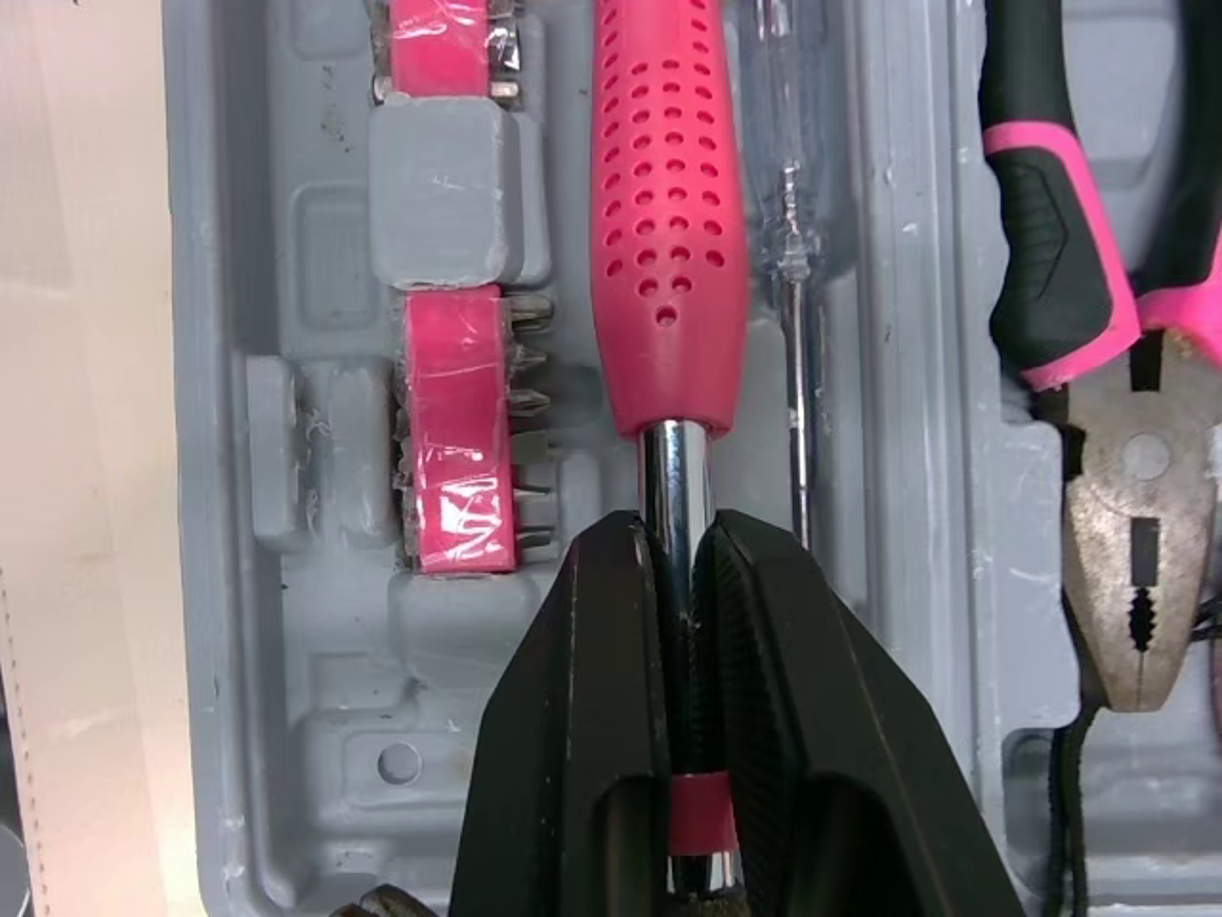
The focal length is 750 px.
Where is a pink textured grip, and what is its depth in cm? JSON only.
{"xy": [669, 243], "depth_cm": 9.6}
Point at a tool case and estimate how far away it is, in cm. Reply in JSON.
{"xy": [346, 669], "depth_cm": 13.1}
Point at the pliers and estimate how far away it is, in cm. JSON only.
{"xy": [1117, 354], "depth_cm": 11.9}
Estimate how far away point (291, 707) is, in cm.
13.1
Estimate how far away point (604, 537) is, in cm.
8.9
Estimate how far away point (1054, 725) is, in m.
0.124
